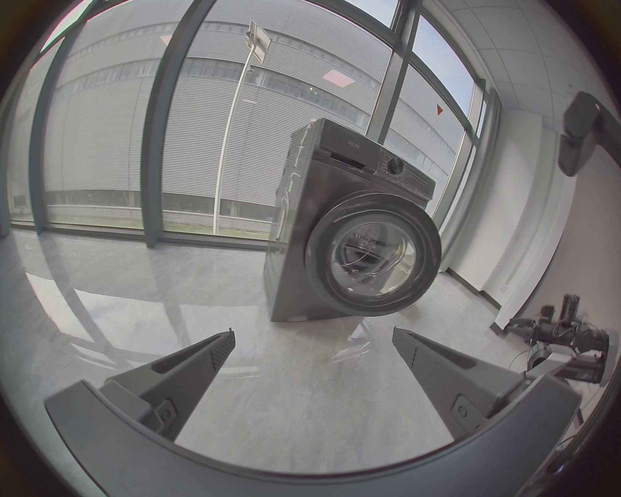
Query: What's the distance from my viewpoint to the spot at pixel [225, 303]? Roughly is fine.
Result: Around 76cm
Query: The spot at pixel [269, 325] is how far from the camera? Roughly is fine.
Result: Around 74cm
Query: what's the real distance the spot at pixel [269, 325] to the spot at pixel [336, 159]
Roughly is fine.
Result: Around 74cm
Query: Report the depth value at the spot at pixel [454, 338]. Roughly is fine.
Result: Around 92cm
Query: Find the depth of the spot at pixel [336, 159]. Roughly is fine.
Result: Around 44cm
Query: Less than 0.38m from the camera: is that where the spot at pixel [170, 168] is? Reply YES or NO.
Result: NO
